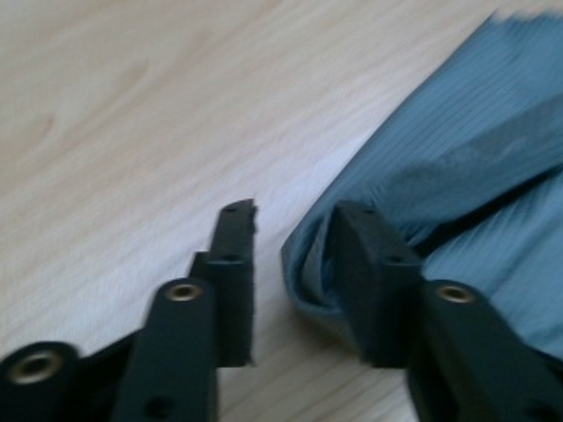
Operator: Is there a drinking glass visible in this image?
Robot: No, there is not.
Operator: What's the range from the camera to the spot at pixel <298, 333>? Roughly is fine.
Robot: 0.13 m
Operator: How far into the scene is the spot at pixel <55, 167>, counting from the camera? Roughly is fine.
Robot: 0.16 m
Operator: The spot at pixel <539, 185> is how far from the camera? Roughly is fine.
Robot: 0.14 m
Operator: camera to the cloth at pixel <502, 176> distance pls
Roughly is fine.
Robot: 0.13 m
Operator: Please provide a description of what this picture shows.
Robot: A black two-fingered gripper is positioned at a folded blue ribbed fabric item lying on a light wood-grain surface.
